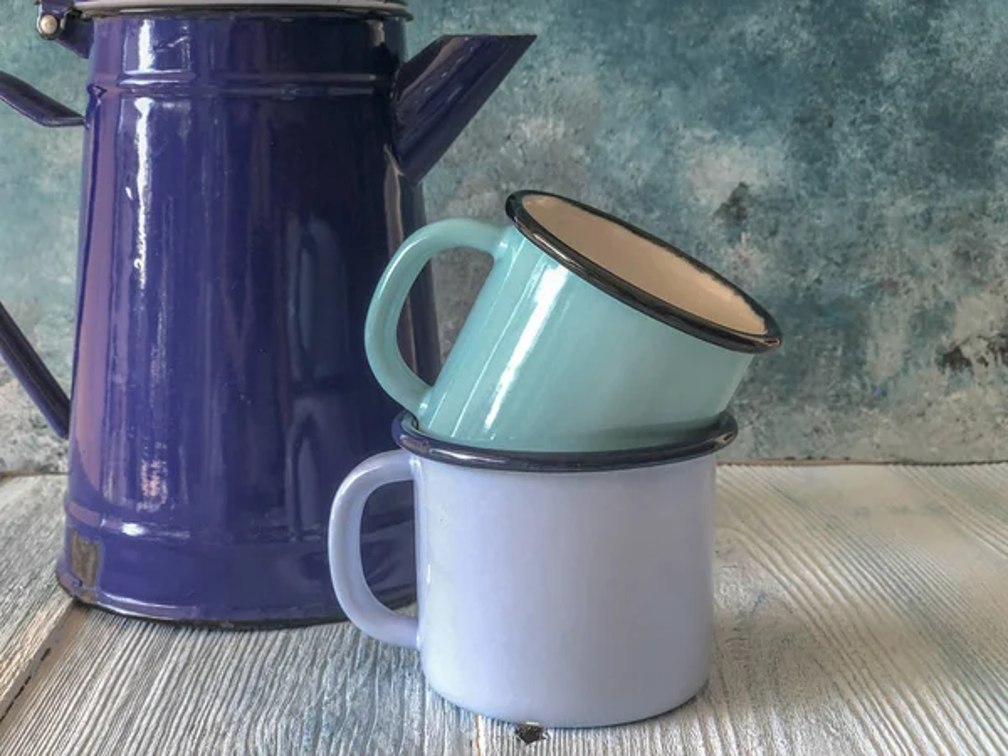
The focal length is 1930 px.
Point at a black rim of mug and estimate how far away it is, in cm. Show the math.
Position in the image: (563, 459)
Opposite edges: (405, 449), (735, 435)
Apparent size = sqrt((735 - 405)**2 + (449 - 435)**2) = 330 px
Physical size ~ 8.7 cm
Distance from the camera = focal length * physical size / apparent size = 1930 * 8.7 / 330 = 50.9 cm
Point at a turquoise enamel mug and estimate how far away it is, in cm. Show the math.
Position in the image: (570, 333)
Opposite edges: (365, 326), (778, 343)
Apparent size = sqrt((778 - 365)**2 + (343 - 326)**2) = 413 px
Physical size ~ 10.9 cm
Distance from the camera = focal length * physical size / apparent size = 1930 * 10.9 / 413 = 50.9 cm
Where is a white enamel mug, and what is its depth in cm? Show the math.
Position in the image: (548, 575)
Opposite edges: (330, 545), (709, 595)
Apparent size = sqrt((709 - 330)**2 + (595 - 545)**2) = 382 px
Physical size ~ 10.2 cm
Distance from the camera = focal length * physical size / apparent size = 1930 * 10.2 / 382 = 51.5 cm
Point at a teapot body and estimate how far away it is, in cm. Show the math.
Position in the image: (234, 313)
Opposite edges: (214, 620), (249, 10)
Apparent size = sqrt((249 - 214)**2 + (620 - 10)**2) = 611 px
Physical size ~ 18.3 cm
Distance from the camera = focal length * physical size / apparent size = 1930 * 18.3 / 611 = 57.8 cm
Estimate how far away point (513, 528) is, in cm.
51.0
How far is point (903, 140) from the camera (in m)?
0.75
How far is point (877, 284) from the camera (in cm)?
76.2
